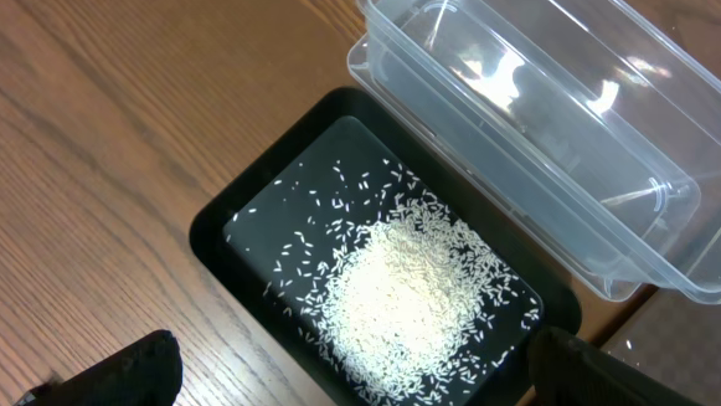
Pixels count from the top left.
Prompt: Checking: how far is pixel <429, 275> from my camera right now?
Response: Maybe 34.2 cm.

Prompt: Which is farther out, pixel <598, 135> or pixel <56, 287>?
Response: Pixel <598, 135> is deeper.

Prompt: Tell me the distance between the camera and pixel <119, 206>.
Response: About 33.7 cm.

Prompt: Find the distance between pixel <482, 378> and the camera.
Response: Roughly 33.1 cm from the viewpoint.

Prompt: Is pixel <58, 145> more than 70 cm from where the picture was taken? Return a boolean.
Response: false

Prompt: Say the depth of pixel <145, 87>.
Response: About 35.7 cm.

